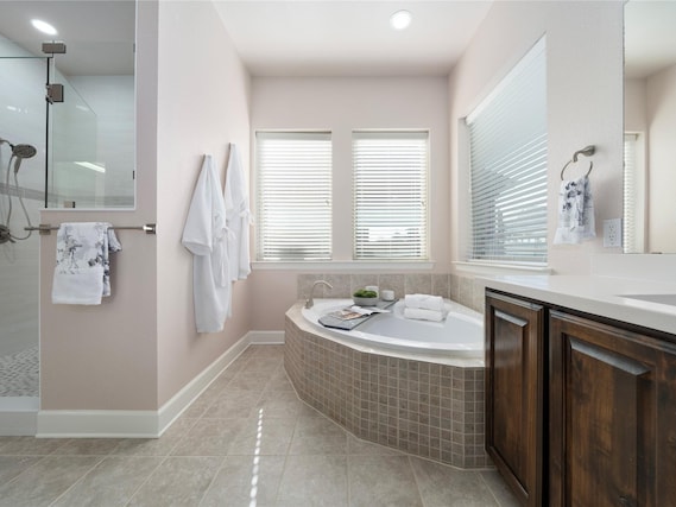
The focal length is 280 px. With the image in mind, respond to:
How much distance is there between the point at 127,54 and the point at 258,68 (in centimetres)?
143

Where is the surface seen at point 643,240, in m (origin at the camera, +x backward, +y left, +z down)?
(-1.02, -1.14, -0.05)

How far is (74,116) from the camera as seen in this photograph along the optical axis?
5.60 ft

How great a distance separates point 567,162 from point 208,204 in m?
2.07

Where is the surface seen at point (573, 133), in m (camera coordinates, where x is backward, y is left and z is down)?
(-1.33, -1.14, -0.58)

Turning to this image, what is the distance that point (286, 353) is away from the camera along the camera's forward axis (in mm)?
2194

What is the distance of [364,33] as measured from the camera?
2.27m

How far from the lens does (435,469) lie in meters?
1.22

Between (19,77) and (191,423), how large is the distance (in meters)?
2.34

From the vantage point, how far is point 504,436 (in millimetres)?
1011

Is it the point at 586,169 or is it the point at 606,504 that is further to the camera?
the point at 586,169

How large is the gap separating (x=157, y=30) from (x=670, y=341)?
2.30m

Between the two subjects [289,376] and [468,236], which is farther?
[468,236]

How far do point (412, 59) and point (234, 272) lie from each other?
2.51 metres

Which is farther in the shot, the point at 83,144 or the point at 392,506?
the point at 83,144

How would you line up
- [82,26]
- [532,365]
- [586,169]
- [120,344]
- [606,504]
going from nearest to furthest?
[606,504] → [532,365] → [586,169] → [120,344] → [82,26]

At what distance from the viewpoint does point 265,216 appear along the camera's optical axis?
2.97m

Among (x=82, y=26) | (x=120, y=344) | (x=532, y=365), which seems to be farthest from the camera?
(x=82, y=26)

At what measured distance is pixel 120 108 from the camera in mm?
1596

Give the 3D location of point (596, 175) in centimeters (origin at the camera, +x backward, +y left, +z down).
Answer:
(-120, -113, -34)

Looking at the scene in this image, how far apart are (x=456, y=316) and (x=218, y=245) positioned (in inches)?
71.8

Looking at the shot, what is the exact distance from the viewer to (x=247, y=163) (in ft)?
9.19

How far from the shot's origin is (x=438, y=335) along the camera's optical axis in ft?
6.91
